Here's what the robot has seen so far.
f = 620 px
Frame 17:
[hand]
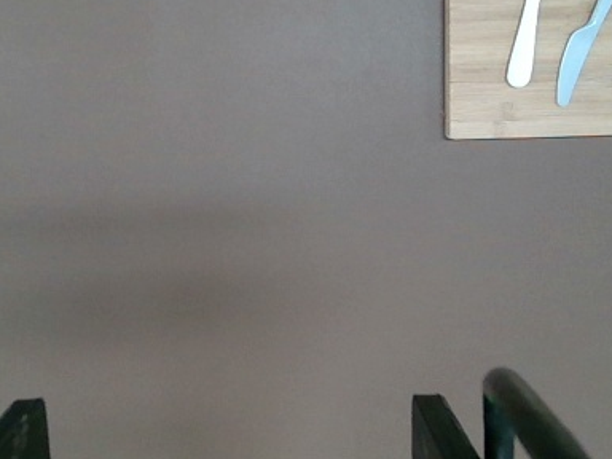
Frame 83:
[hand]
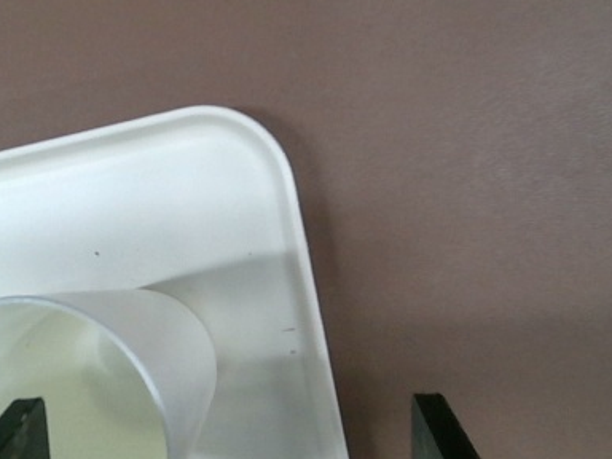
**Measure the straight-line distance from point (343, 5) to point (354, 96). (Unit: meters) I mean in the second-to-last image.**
0.089

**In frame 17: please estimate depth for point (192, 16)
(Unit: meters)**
0.589

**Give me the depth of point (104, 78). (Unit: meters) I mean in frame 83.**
0.232

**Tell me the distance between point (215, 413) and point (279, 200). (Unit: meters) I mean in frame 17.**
0.241

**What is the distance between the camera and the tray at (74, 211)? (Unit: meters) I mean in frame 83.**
0.233

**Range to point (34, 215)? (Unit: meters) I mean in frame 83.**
0.235

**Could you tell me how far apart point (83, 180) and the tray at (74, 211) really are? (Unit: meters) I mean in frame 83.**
0.012

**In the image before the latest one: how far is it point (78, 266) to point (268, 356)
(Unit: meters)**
0.219

